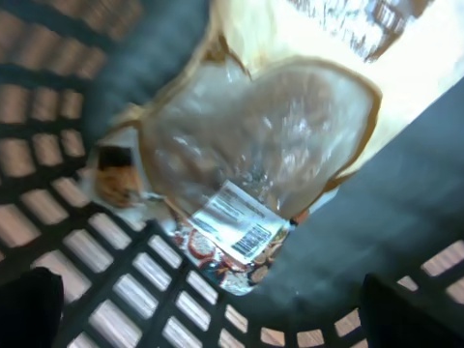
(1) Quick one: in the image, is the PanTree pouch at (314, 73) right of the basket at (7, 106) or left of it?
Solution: Right.
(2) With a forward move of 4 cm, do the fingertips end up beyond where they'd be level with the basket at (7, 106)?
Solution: No.
